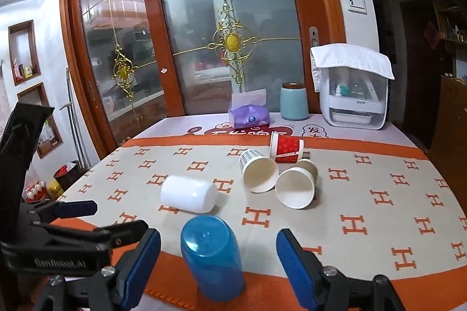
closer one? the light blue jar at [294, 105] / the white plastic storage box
The white plastic storage box
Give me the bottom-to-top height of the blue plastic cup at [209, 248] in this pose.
10.0cm
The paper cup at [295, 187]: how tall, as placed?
6.5cm
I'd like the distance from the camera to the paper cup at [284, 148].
42.5cm
